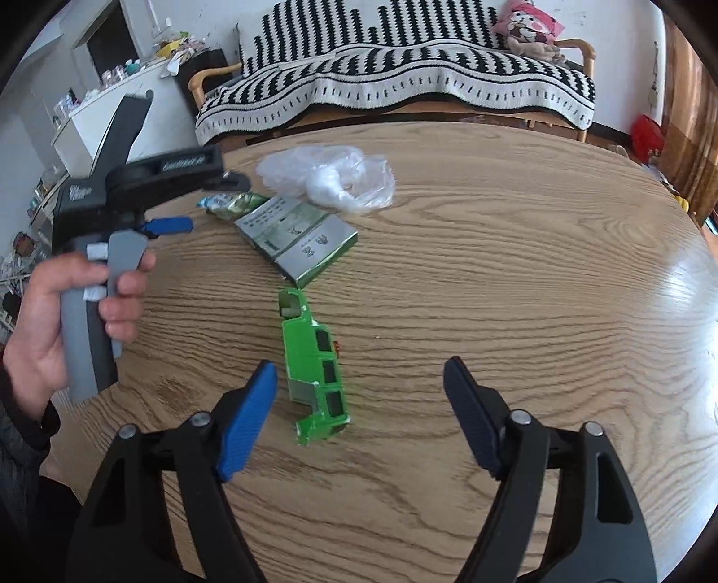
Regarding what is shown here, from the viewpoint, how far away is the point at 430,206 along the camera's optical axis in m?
0.211

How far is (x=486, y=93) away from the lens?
66.7cm

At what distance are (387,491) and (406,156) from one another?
29.0 cm

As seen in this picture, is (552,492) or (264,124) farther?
(264,124)

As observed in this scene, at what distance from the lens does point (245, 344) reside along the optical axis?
0.550 ft

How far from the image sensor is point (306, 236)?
0.643ft

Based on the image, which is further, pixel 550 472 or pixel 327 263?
pixel 327 263

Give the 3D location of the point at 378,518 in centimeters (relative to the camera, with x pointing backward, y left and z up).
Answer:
(-9.8, -0.9, -10.7)

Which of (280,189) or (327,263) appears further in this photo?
(280,189)

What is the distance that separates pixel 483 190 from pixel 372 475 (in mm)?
231

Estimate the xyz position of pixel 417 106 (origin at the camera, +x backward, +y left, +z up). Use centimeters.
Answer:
(-81.3, -20.5, 68.0)

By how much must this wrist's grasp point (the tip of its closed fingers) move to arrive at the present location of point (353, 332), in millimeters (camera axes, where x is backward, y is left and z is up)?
(-30, 5, 14)

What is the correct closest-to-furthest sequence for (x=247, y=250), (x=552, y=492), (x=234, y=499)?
(x=552, y=492) < (x=234, y=499) < (x=247, y=250)

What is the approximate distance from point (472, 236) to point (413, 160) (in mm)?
123

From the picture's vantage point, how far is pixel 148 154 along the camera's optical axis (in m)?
1.026

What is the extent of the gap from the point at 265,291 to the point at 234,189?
93mm

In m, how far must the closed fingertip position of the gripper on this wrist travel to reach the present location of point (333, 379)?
0.018

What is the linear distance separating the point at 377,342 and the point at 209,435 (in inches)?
4.14

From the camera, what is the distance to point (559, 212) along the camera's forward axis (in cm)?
18.6

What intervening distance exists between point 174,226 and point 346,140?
0.233 m

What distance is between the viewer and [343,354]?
0.501 feet

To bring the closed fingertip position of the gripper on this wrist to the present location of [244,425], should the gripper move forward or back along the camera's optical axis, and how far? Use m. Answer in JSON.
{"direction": "back", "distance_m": 0.053}

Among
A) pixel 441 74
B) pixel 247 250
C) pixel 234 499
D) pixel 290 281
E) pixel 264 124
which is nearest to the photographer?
pixel 234 499

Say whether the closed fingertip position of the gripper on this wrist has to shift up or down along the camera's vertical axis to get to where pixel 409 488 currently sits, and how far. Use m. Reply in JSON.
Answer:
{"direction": "down", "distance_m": 0.056}

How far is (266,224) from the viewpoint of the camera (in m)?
0.217

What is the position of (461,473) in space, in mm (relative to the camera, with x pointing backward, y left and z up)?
(-104, -48, -86)

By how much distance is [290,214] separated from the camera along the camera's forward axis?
0.218 metres
